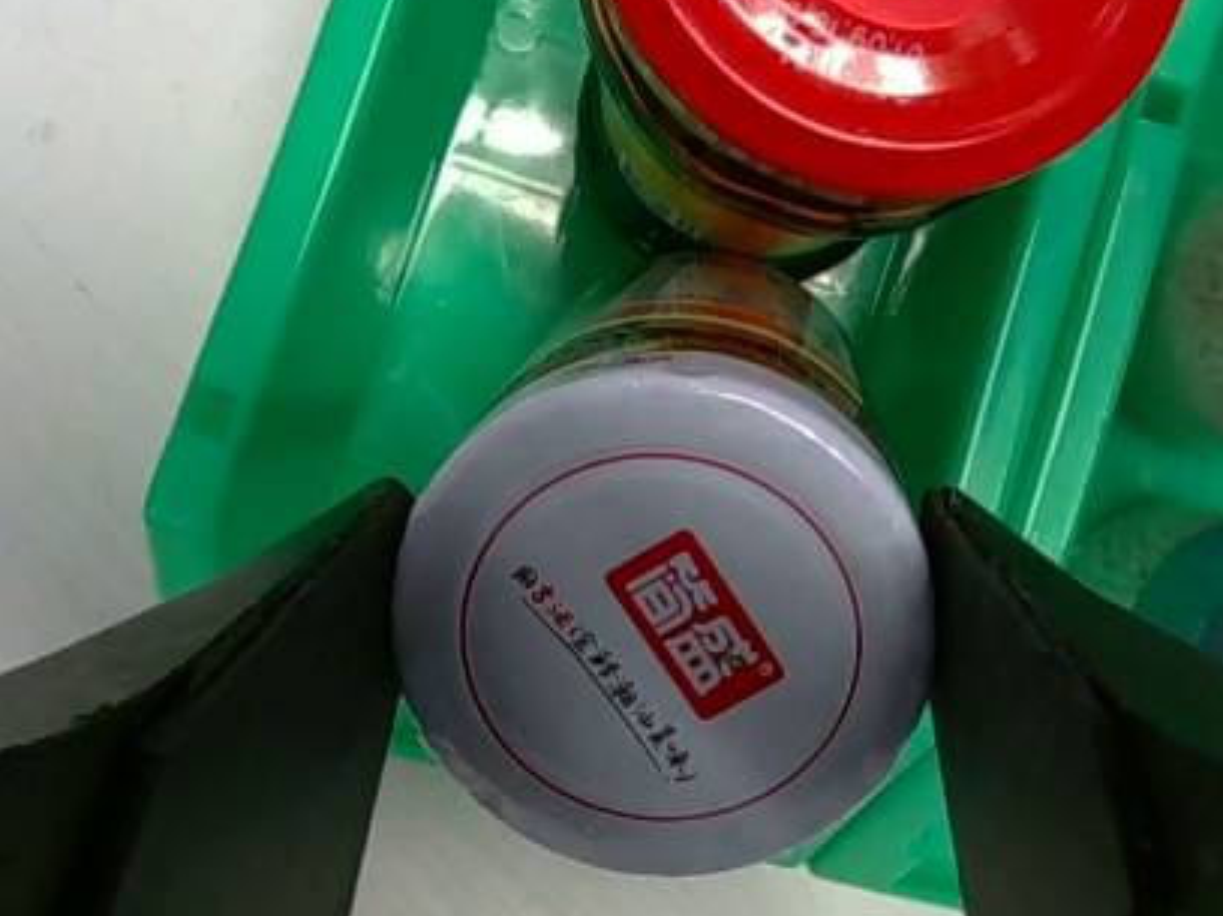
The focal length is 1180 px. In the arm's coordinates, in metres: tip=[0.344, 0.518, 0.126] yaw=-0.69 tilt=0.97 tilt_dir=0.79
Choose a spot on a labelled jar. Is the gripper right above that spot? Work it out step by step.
Labelled jar: at (662, 605)
Spot straight below the gripper: (669, 512)
Offset right in the image ~ -0.004 m
Offset up in the image ~ -0.008 m
Image right, in the arm's axes = (cos(yaw), sin(yaw)) = (cos(-0.69), sin(-0.69)) = (0.771, -0.637)
Image up, in the arm's axes = (-sin(yaw), cos(yaw)) = (0.637, 0.771)
Move = offset right * image right + offset up * image up = -0.004 * (0.771, -0.637) + (-0.008) * (0.637, 0.771) = (-0.008, -0.004) m
Goal = tip + move = (0.344, 0.518) + (-0.008, -0.004) = (0.336, 0.514) m
Length of the move = sqrt((-0.008)**2 + (-0.004)**2) = 0.009 m
Lined up (within 0.02 m)? 0.009 < 0.02, so yes
